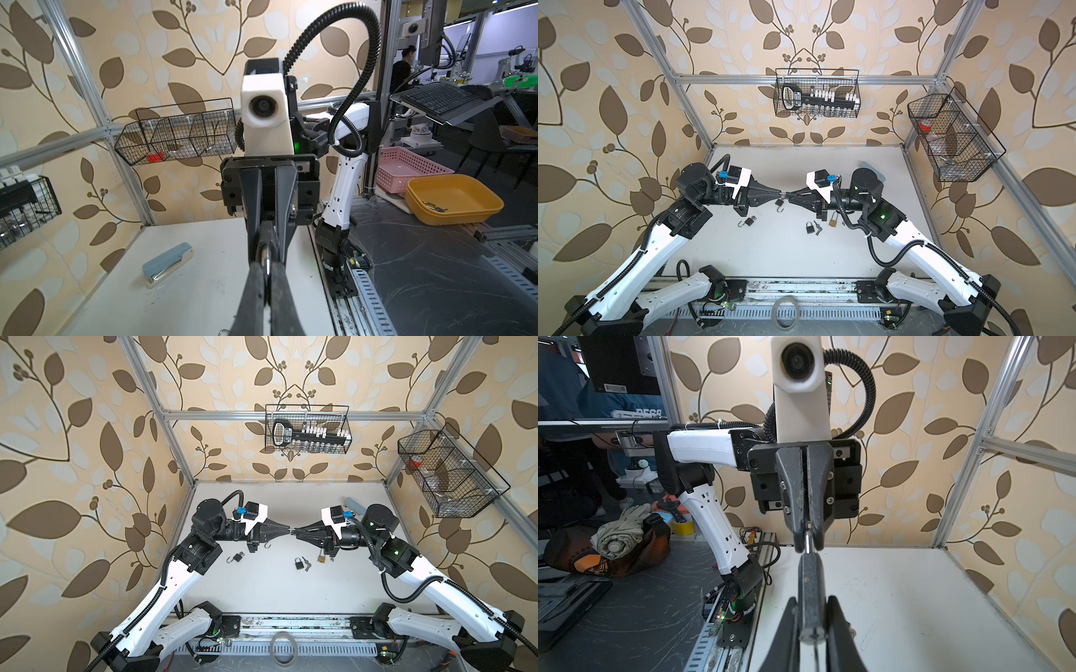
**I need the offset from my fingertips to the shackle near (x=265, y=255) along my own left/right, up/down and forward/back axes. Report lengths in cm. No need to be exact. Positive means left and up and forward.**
[+0, +0, +1]

